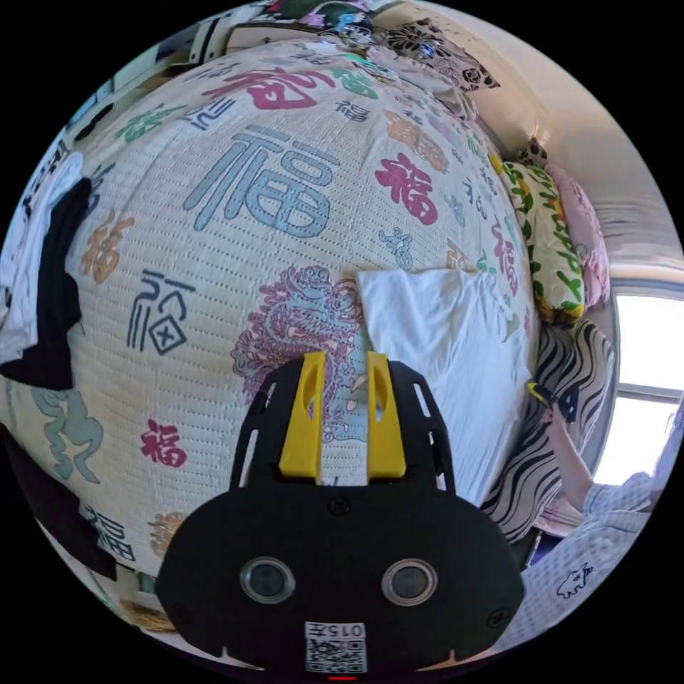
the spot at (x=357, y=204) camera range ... 18.9 cm
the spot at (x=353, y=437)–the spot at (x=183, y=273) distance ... 22.0 cm
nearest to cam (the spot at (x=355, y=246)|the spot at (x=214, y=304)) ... the spot at (x=214, y=304)
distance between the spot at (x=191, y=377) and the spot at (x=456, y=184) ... 52.8 cm
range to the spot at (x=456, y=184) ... 28.7 cm
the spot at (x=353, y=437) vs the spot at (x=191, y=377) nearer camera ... the spot at (x=191, y=377)
